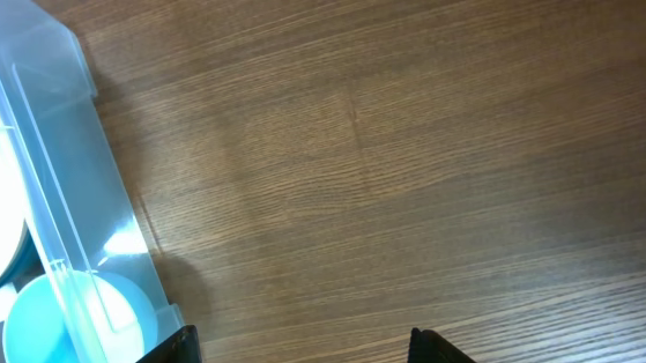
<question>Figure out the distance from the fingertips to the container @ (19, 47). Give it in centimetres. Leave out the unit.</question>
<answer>28.7</answer>
